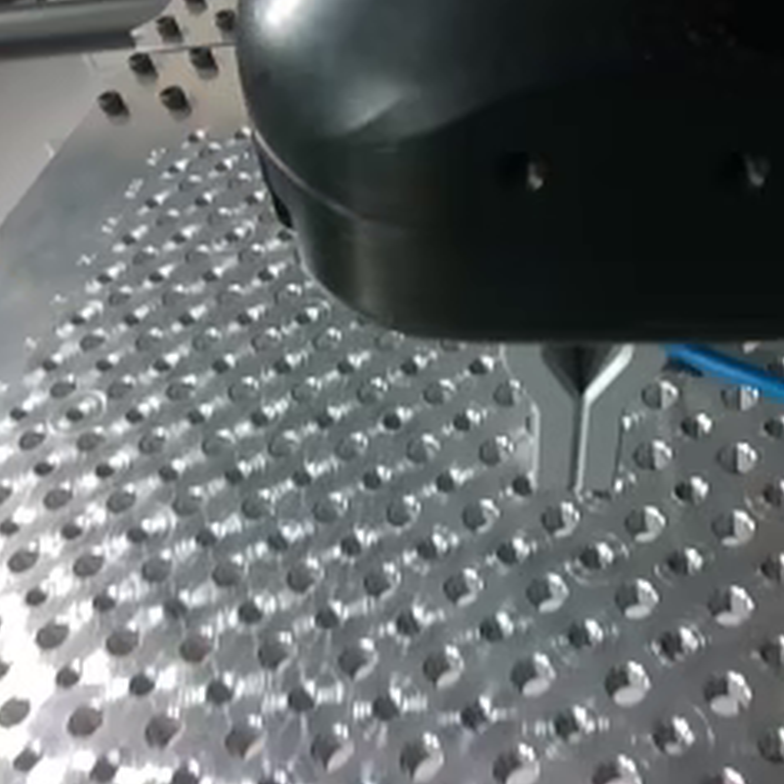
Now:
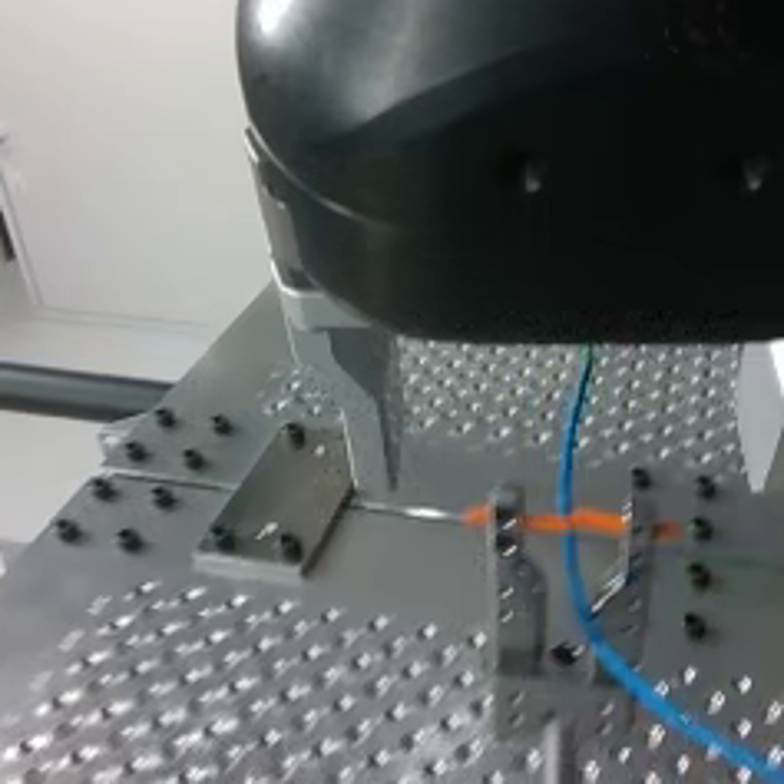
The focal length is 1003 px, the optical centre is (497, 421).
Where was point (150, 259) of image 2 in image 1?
out of view
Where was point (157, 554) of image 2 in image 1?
[202, 108]
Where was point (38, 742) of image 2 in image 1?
[118, 270]
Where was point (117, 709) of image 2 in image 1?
[190, 232]
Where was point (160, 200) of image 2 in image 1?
out of view
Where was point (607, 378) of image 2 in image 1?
out of view
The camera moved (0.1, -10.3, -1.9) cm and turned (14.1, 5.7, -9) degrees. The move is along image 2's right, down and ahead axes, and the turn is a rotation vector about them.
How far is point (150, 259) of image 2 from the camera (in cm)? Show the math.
Match in image 1: out of view, so can't triangulate
Estimated depth ≈ 187.9 cm
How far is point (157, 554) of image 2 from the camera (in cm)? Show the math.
Match in image 1: (202, 108)
Lens distortion: small
Without the rotation = (202, 108) rotated by (-14.1, -5.7, 9) degrees = (141, 309)
Disparity in y = 309 − 554 = -245 px
Pixels from centre = 309 − 421 = -112 px
Depth = (focal length × move down − pixels from centre × move ahead) / disparity = (1003 × (-10.3) − (-112) × (-1.9)) / (-245) = (-10330.9 − 212.8) / (-245) = -10543.7 / (-245) = 43.0 cm
